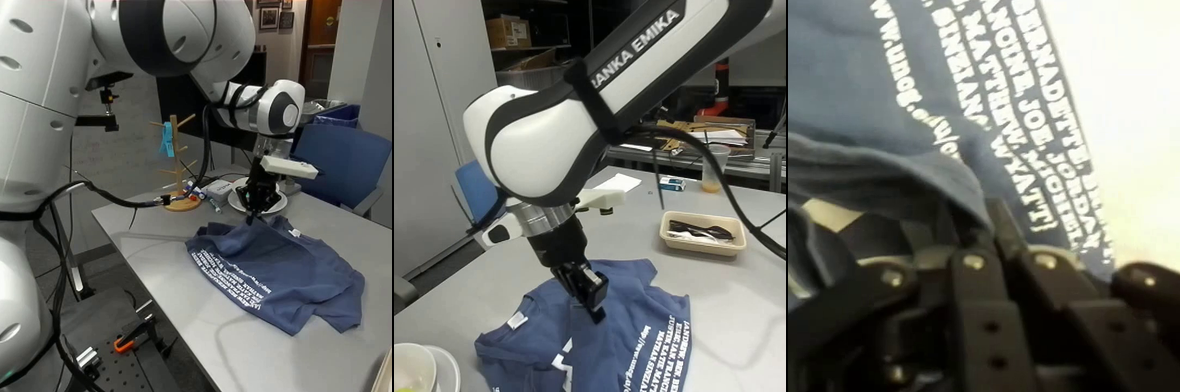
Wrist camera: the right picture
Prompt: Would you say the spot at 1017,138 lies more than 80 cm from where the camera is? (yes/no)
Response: no

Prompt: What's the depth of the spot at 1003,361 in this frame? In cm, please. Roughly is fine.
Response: roughly 9 cm

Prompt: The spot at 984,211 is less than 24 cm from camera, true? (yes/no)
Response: yes

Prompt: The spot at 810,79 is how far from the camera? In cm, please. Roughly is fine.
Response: roughly 27 cm

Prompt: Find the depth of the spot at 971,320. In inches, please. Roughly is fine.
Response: roughly 4 in

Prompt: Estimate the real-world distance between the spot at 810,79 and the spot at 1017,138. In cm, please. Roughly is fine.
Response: roughly 12 cm

